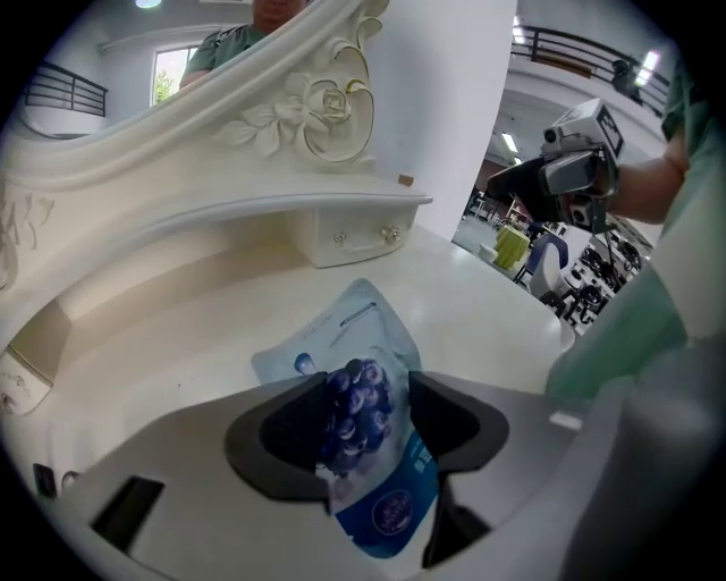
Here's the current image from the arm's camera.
Prompt: If you measured straight from pixel <370, 276> to pixel <258, 369> with a ruler, what would you get?
(A) 151 mm
(B) 89 mm
Response: A

Prompt: If you measured straight from pixel <487, 371> to pixel <472, 247> with a ruler, what would you get?
(A) 3303 mm
(B) 5417 mm
(C) 1229 mm
(D) 2015 mm
Response: A

Prompt: If you measured straight from pixel <258, 285> to pixel <243, 261> with a ruler, what would you get?
(A) 153 mm
(B) 87 mm
(C) 49 mm
Response: C

